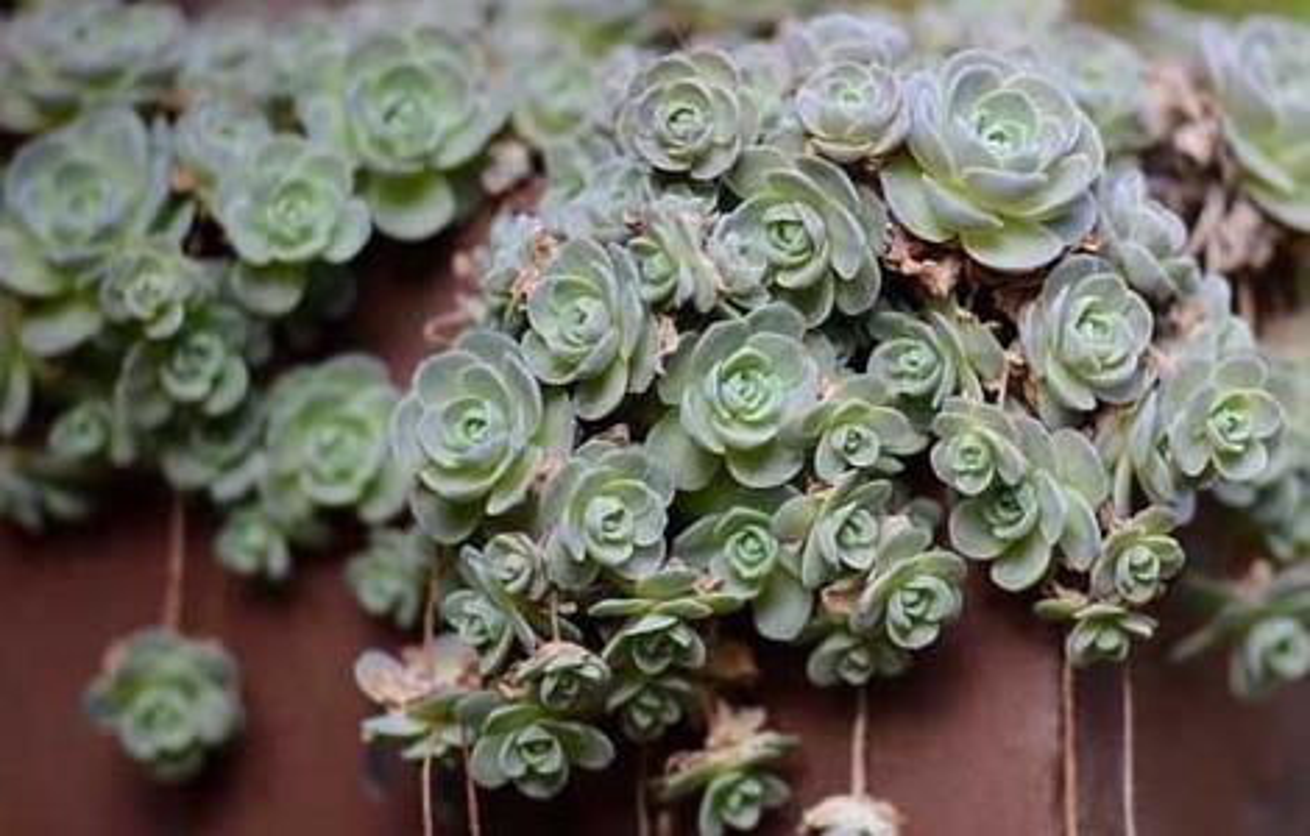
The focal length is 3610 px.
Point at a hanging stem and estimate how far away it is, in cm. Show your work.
Pixel: (174, 564)
Edge pixels: (174, 631), (179, 494)
Apparent span = √((179 - 174)² + (631 - 494)²) = 137 px
Physical span ≈ 3.2 cm
Distance from the camera = focal length · physical span / apparent span = 3610 · 3.2 / 137 = 84.3 cm
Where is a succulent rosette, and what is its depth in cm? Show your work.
Pixel: (996, 163)
Edge pixels: (915, 76), (1068, 246)
Apparent span = √((1068 - 915)² + (246 - 76)²) = 229 px
Physical span ≈ 4.8 cm
Distance from the camera = focal length · physical span / apparent span = 3610 · 4.8 / 229 = 75.7 cm
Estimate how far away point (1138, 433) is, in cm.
75.7
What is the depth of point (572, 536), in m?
0.735
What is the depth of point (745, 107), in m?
0.759
